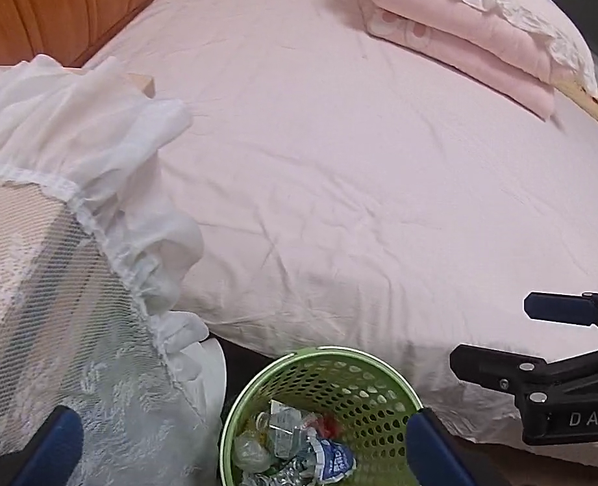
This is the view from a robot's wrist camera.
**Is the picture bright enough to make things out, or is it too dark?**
It's bright enough to make out the main things clearly, though the fine detail is a little soft.

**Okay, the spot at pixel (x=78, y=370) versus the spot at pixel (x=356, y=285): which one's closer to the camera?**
the spot at pixel (x=78, y=370)

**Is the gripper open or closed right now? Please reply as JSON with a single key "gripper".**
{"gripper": "open"}

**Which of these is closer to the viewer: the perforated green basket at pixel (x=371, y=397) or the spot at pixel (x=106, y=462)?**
the spot at pixel (x=106, y=462)

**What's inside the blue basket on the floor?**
The basket is green; it holds crumpled plastic and wrappers.

